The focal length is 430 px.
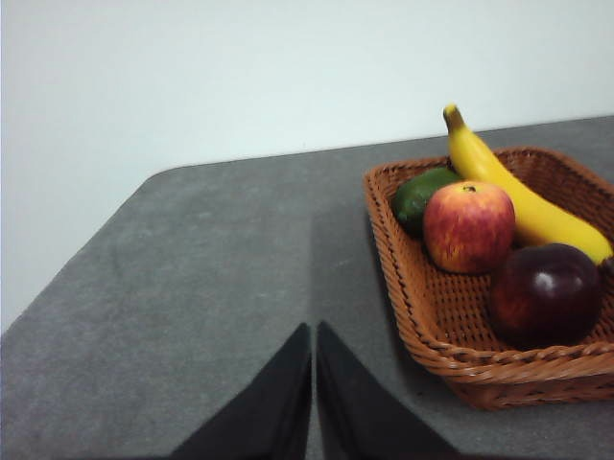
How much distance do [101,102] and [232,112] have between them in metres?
0.20

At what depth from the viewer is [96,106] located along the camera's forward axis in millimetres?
690

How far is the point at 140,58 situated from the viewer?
2.165 feet

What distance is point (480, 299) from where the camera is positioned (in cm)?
32.7

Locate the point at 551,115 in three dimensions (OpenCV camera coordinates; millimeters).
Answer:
(386, -188, 714)

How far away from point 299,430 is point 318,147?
2.151 ft

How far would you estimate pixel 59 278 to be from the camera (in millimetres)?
450

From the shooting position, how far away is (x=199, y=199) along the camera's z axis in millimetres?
604

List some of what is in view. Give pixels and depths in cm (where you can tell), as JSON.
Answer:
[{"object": "banana", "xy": [517, 196], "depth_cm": 37.2}, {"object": "green fruit", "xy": [420, 195], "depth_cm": 38.8}, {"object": "wicker basket", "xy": [433, 321]}, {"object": "plum", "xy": [546, 292], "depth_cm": 24.5}, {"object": "red-and-yellow apple", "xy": [467, 226], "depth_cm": 32.3}]

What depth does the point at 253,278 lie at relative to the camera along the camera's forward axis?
0.41 meters

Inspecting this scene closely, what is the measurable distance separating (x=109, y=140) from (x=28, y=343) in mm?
438

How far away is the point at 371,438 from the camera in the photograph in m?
0.07

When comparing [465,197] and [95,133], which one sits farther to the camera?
[95,133]

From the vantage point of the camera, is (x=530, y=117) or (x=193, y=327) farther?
(x=530, y=117)

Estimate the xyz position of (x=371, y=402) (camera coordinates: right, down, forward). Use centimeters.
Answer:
(1.1, 3.2, 8.0)

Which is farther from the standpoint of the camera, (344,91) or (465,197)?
(344,91)

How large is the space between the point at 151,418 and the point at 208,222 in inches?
11.20

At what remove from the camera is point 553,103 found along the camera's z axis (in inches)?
27.69
